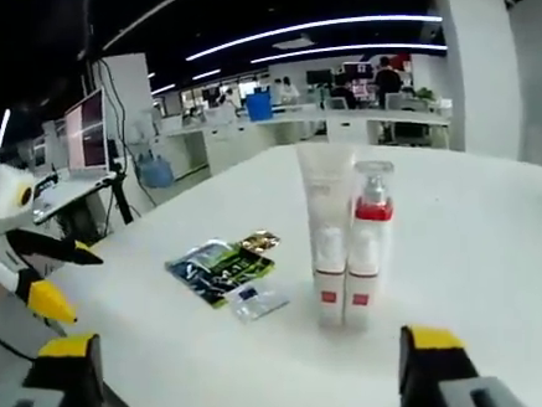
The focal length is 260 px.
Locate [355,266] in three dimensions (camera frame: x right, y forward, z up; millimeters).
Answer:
(76, 218, -54)

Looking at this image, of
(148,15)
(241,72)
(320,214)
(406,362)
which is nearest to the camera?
(406,362)

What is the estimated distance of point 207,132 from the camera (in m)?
3.008

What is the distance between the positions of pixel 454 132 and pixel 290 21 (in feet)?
11.306

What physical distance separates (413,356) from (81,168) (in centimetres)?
89.1

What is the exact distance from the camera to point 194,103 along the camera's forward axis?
5.316m

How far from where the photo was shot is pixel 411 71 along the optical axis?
4.529 m

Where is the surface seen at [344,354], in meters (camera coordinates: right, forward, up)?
(0.077, 0.224, -0.150)

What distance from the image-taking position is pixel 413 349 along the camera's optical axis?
7.5 cm

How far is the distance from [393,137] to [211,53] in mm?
4219

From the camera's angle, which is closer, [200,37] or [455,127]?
[455,127]

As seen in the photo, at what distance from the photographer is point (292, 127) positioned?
10.925 feet

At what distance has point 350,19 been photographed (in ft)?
11.803

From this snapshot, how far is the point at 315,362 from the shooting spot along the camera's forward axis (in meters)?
0.220

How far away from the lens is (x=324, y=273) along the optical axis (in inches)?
9.08

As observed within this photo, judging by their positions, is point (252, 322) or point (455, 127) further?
point (455, 127)

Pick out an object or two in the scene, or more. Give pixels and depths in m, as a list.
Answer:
- pump bottle [367, 247]: 0.212 m
- tube [326, 232]: 0.224 m
- sachets [221, 264]: 0.397 m

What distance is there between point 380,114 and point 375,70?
2.090 meters
